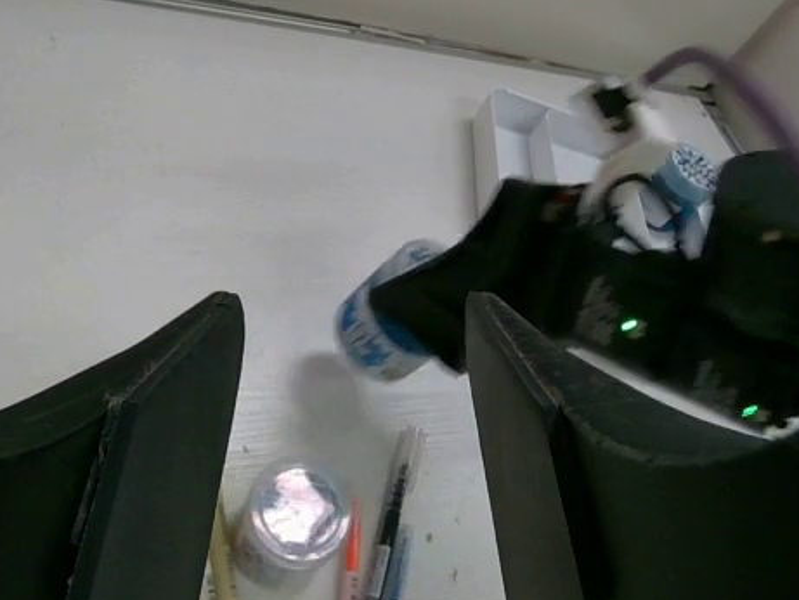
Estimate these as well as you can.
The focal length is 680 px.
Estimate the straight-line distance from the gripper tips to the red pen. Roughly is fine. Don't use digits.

Twelve inches

